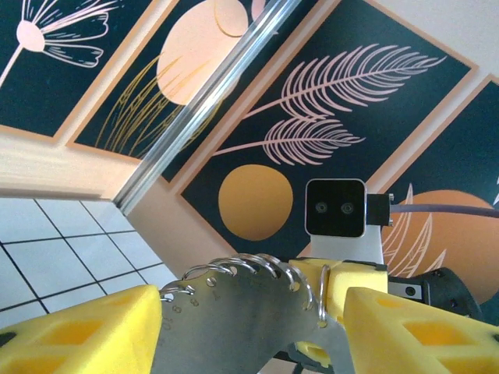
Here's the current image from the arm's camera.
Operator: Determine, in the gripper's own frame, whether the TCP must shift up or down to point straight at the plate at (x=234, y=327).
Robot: down
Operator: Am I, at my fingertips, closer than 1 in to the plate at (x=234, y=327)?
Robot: nope
